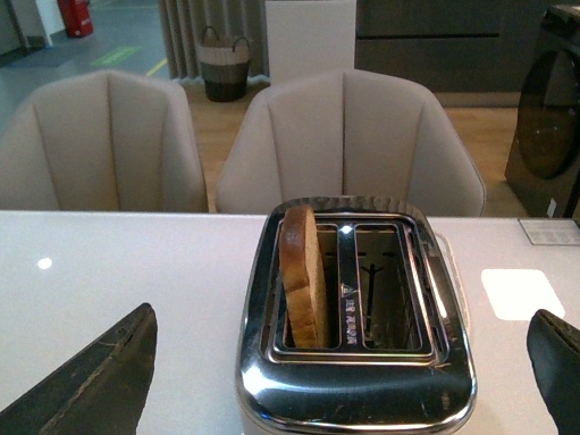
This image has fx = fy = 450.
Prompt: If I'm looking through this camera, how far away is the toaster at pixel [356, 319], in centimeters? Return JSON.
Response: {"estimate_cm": 30.9}

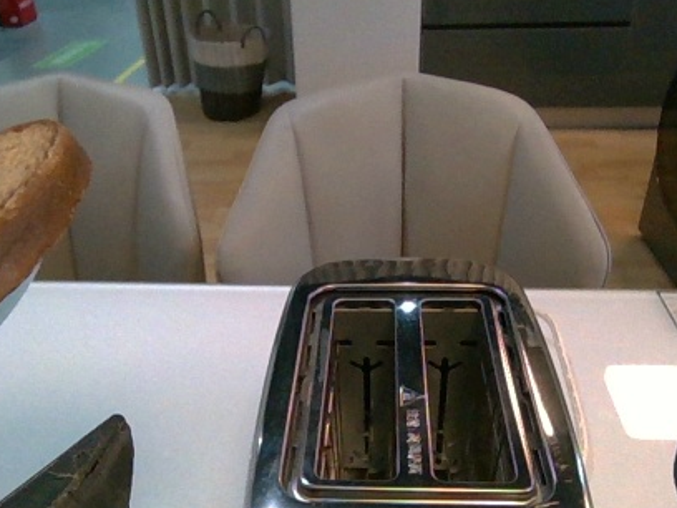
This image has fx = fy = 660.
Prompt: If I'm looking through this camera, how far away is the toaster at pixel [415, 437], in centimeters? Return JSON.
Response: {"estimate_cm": 30.6}

